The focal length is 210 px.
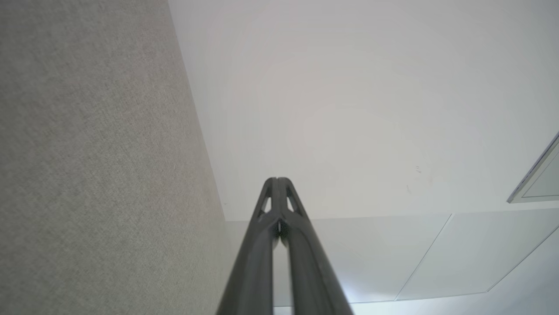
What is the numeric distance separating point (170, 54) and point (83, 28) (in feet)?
0.522

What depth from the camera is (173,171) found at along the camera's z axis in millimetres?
300

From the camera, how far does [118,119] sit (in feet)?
0.657

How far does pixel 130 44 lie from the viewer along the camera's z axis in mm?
223

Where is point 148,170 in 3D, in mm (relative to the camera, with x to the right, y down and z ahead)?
(-146, 23, 241)

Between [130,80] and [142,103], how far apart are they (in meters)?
0.027

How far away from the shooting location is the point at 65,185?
0.147 metres

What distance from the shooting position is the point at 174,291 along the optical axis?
292 millimetres

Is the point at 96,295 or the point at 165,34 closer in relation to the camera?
the point at 96,295

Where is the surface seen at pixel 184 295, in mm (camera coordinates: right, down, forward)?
(-141, 219, 317)

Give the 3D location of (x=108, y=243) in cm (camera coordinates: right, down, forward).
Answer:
(-14.9, 8.3, 18.4)

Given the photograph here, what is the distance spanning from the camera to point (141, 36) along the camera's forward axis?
24.3 cm

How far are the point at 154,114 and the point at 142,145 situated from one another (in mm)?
47

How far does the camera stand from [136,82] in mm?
230

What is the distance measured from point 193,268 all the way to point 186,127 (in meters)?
0.237

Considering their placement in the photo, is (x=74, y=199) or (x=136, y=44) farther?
(x=136, y=44)

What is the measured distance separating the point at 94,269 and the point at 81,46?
18.2cm

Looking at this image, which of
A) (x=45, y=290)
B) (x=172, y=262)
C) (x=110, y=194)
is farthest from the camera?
(x=172, y=262)

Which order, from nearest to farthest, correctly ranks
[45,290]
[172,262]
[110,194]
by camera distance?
[45,290] < [110,194] < [172,262]

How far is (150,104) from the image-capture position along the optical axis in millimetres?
252

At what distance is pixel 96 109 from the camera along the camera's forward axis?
0.176 metres

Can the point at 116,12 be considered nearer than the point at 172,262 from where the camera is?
Yes

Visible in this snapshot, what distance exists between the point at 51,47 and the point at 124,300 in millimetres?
226
